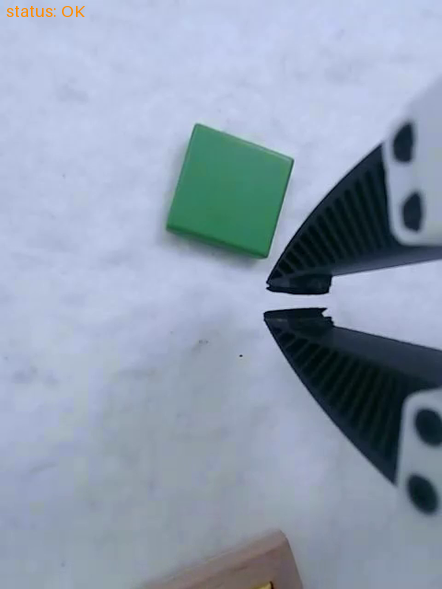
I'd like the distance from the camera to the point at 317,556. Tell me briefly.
It's 6.0 inches away.
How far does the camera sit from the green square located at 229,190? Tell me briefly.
The depth is 5.4 inches.
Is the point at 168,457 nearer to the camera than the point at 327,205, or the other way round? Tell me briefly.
That would be the point at 327,205.
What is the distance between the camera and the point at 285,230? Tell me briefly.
It's about 5.9 inches away.
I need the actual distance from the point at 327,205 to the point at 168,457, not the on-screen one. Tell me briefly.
Best guess: 3.9 inches.
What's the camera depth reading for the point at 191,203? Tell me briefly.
Its depth is about 5.4 inches.
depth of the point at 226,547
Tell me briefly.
That's 5.8 inches.
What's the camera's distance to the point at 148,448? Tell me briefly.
Roughly 5.6 inches from the viewpoint.
